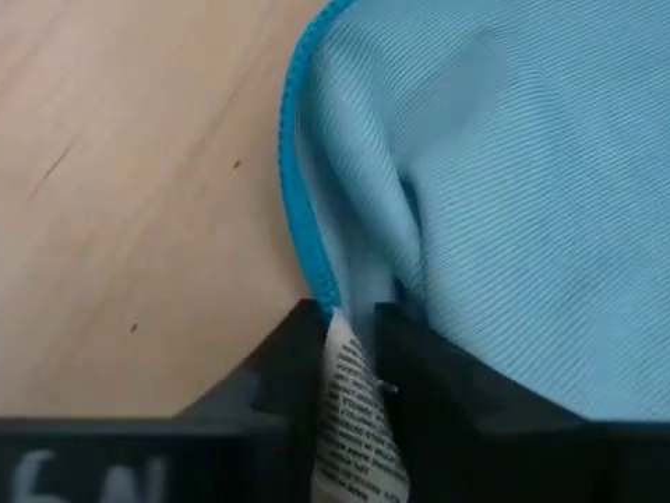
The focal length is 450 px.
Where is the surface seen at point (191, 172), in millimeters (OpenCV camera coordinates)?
(-33, -18, 103)

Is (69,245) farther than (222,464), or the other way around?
(69,245)

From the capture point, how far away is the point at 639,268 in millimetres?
126

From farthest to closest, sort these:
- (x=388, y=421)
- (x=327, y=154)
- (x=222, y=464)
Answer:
(x=327, y=154) → (x=388, y=421) → (x=222, y=464)

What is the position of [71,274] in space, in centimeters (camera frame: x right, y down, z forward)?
(-5.6, 0.5, 9.2)

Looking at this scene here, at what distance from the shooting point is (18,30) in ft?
0.328

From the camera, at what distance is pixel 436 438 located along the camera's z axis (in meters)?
0.069

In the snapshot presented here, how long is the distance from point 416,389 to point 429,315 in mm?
32

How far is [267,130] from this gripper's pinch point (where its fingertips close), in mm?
52

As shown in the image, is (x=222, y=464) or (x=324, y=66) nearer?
(x=222, y=464)

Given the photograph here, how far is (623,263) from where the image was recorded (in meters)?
0.125

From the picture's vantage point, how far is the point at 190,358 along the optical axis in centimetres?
9.5

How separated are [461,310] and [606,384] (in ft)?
0.139

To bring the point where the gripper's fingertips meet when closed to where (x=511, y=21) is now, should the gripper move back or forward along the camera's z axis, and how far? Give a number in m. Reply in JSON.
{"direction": "forward", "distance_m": 0.026}

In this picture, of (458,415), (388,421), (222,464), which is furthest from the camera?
(388,421)

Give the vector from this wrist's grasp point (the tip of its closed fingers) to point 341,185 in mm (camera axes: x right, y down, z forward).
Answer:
(1, -35, 1)

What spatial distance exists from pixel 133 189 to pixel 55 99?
0.093 feet

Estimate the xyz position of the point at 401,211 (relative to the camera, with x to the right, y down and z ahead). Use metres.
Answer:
(0.015, -0.009, 0.108)

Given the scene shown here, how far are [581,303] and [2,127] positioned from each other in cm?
14.4

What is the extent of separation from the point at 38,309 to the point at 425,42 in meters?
0.116

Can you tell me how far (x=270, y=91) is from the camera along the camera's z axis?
0.370 feet

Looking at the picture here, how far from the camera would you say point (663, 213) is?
0.133m

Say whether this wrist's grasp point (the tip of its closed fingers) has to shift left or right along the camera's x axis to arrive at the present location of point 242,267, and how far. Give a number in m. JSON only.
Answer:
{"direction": "left", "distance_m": 0.022}

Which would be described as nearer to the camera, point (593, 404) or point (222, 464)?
point (222, 464)

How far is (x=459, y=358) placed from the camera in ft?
0.253

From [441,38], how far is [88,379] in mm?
123

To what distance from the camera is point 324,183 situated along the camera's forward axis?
111mm
